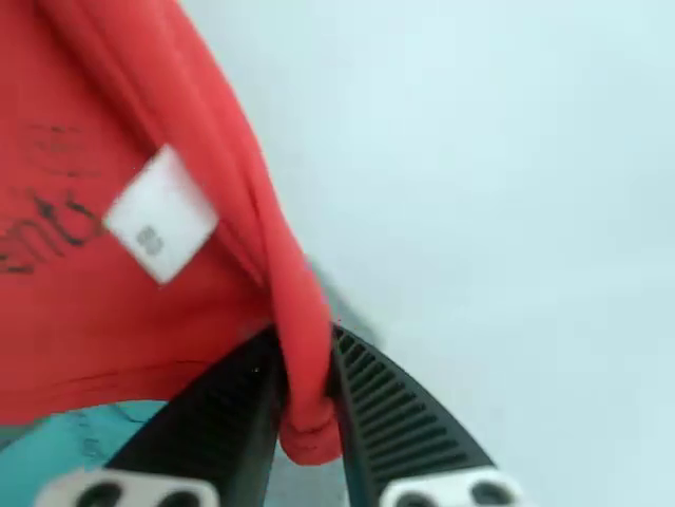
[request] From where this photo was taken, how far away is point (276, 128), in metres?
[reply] Around 0.593m
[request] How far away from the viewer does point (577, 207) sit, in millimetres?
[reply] Around 602mm
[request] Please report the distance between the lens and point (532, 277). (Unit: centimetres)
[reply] Around 65.9cm
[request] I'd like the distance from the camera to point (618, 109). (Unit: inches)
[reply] Around 21.4in
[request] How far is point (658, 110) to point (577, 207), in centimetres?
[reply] Around 13.7cm
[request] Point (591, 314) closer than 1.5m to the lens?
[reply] Yes
